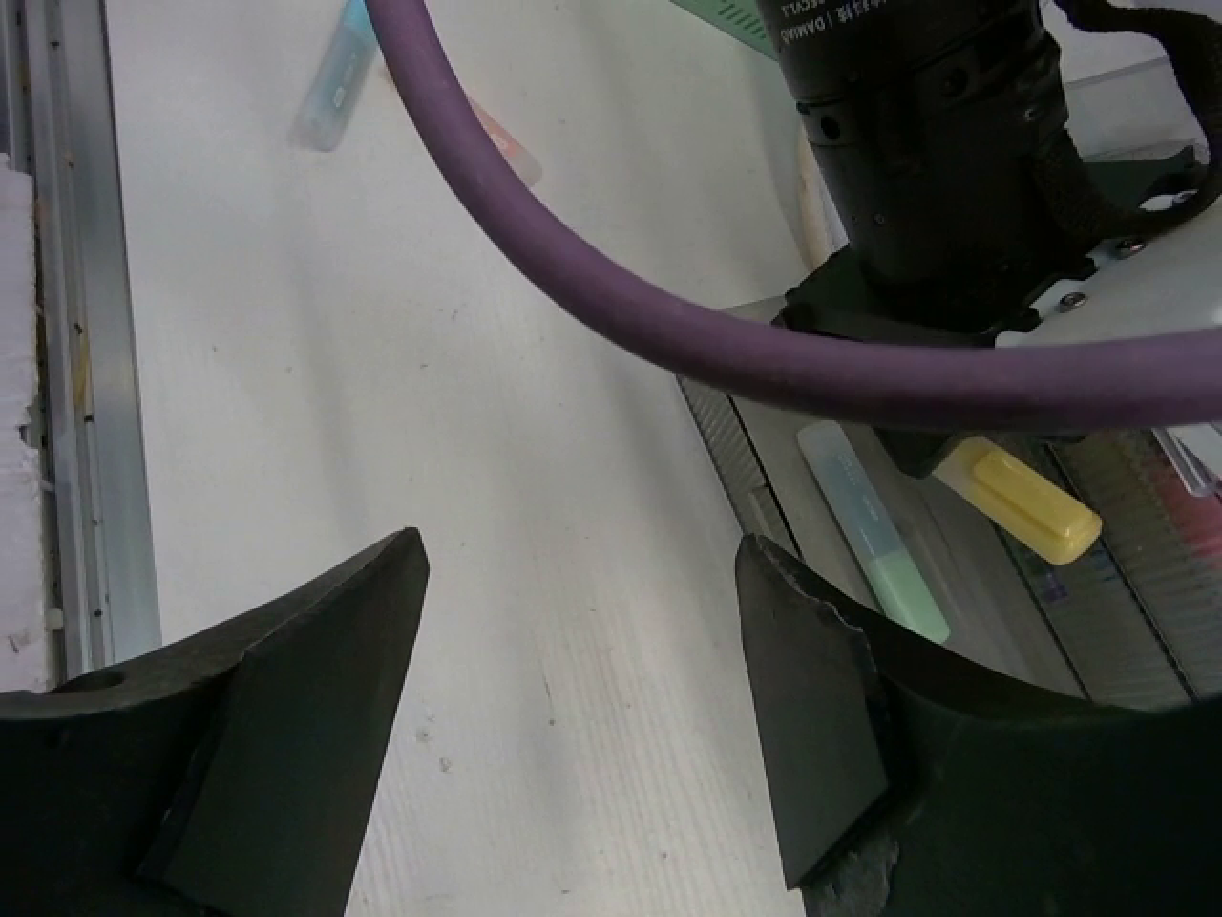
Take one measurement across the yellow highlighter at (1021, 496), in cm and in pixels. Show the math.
Physical span ≈ 2.3 cm
Opposite edges: (1000, 526), (1038, 473)
Span in the image = √((1038 - 1000)² + (526 - 473)²) = 65 px
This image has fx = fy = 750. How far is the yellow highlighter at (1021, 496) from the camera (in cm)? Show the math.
Depth = focal length · physical span / span in the image = 750 · 2.3 / 65 = 26.5 cm
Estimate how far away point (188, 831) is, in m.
0.069
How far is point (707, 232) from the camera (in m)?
0.432
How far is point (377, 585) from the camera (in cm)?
12.3
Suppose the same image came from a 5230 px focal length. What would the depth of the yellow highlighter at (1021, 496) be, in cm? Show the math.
Depth = focal length · physical span / span in the image = 5230 · 2.3 / 65 = 185.1 cm
